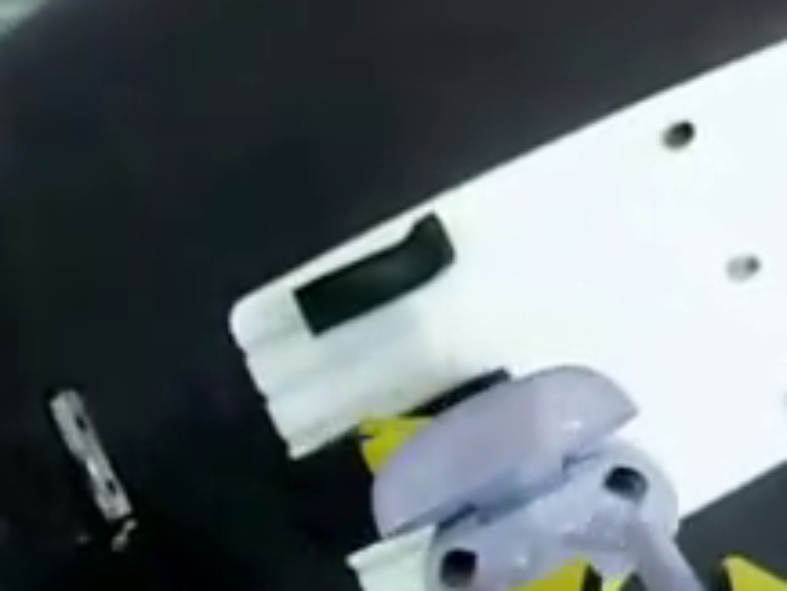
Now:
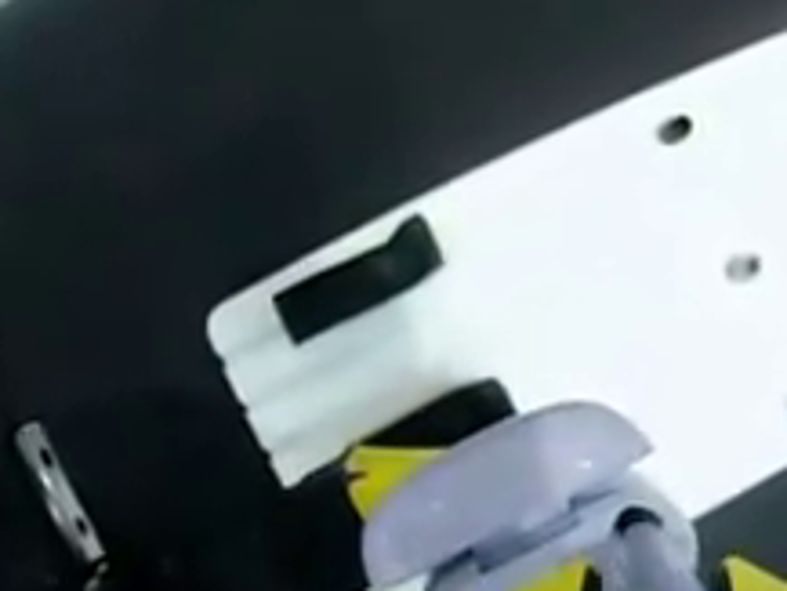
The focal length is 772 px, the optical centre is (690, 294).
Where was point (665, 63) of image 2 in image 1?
[670, 70]
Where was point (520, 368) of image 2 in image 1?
[525, 353]
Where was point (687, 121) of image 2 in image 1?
[690, 127]
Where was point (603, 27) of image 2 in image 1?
[611, 36]
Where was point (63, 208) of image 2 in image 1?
[91, 206]
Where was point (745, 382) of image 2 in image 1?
[745, 376]
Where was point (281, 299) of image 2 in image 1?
[301, 293]
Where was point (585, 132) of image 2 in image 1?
[592, 137]
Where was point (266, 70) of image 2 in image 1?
[288, 76]
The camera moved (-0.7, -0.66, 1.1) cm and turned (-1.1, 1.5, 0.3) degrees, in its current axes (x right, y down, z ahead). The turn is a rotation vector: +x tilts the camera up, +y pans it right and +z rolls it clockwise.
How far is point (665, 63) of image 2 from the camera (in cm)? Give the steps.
In image 1: (670, 70)
Lens distortion: too large to triangulate
Depth ~ 30.0 cm
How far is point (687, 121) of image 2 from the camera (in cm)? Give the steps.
In image 1: (690, 127)
Lens distortion: small
Corrected for the turn = (690, 127) rotated by (1.1, -1.5, -0.3) degrees = (669, 111)
Parallax in x = 669 - 687 = -18 px
Pixels from centre = 669 - 690 = -21 px
Depth = (focal length * move right - pixels from centre * move ahead) / parallax = (772 * (-0.7) - (-21) * 1.1) / (-18) = (-540.4 - (-23.1)) / (-18) = -517.3 / (-18) = 28.7 cm
